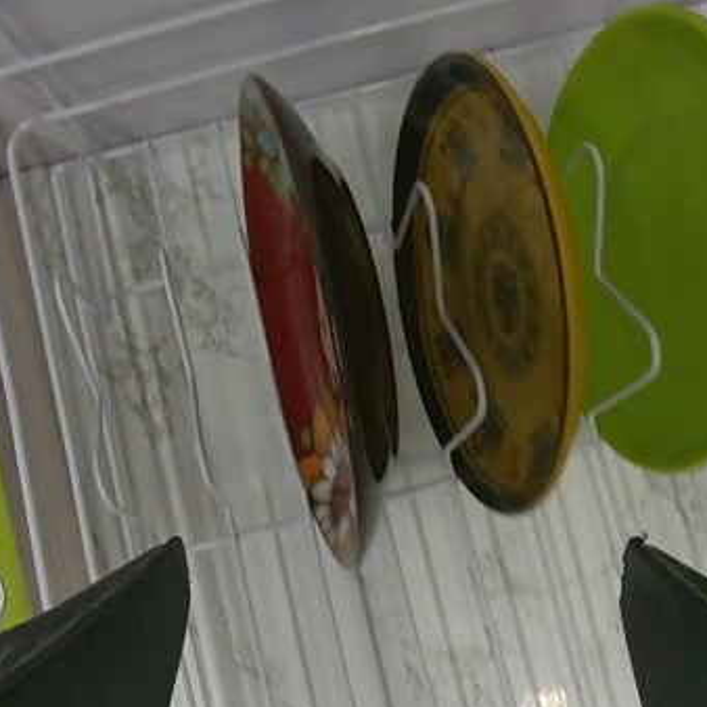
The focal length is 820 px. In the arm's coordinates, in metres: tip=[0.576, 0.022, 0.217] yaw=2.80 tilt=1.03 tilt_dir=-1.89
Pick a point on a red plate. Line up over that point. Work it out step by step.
Red plate: at (312, 260)
Going straight down, the gripper lands at: (426, 580)
Error right in the picture: about -0.024 m
Error up in the picture: about 0.075 m
Picture right, in the arm's axes = (cos(yaw), sin(yaw)) = (cos(2.80), sin(2.80)) = (-0.942, 0.335)
Picture up, in the arm's axes = (-sin(yaw), cos(yaw)) = (-0.335, -0.942)
Move = error right * picture right + error up * picture up = -0.024 * (-0.942, 0.335) + 0.075 * (-0.335, -0.942) = (-0.003, -0.079) m
Goal = tip + move = (0.576, 0.022) + (-0.003, -0.079) = (0.573, -0.057) m
Length of the move = sqrt((-0.003)^2 + (-0.079)^2) = 0.079 m
Lined up before moving (within 0.02 m)? 0.079 >= 0.02, so no
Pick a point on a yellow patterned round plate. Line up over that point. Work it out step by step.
Yellow patterned round plate: at (469, 141)
Going straight down, the gripper lands at: (426, 580)
Error right in the picture: about 0.018 m
Error up in the picture: about 0.144 m
Picture right, in the arm's axes = (cos(yaw), sin(yaw)) = (cos(2.80), sin(2.80)) = (-0.942, 0.335)
Picture up, in the arm's axes = (-sin(yaw), cos(yaw)) = (-0.335, -0.942)
Move = error right * picture right + error up * picture up = 0.018 * (-0.942, 0.335) + 0.144 * (-0.335, -0.942) = (-0.065, -0.130) m
Goal = tip + move = (0.576, 0.022) + (-0.065, -0.130) = (0.511, -0.108) m
Length of the move = sqrt((-0.065)^2 + (-0.130)^2) = 0.145 m
Lined up before moving (within 0.02 m)? 0.145 >= 0.02, so no
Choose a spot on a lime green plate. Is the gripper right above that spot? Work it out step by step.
Lime green plate: at (664, 95)
Going straight down, the gripper lands at: (426, 580)
Error right in the picture: about 0.079 m
Error up in the picture: about 0.148 m
Picture right, in the arm's axes = (cos(yaw), sin(yaw)) = (cos(2.80), sin(2.80)) = (-0.942, 0.335)
Picture up, in the arm's axes = (-sin(yaw), cos(yaw)) = (-0.335, -0.942)
Move = error right * picture right + error up * picture up = 0.079 * (-0.942, 0.335) + 0.148 * (-0.335, -0.942) = (-0.124, -0.113) m
Goal = tip + move = (0.576, 0.022) + (-0.124, -0.113) = (0.452, -0.091) m
Length of the move = sqrt((-0.124)^2 + (-0.113)^2) = 0.168 m
Lined up (within 0.02 m)? 0.168 >= 0.02, so no
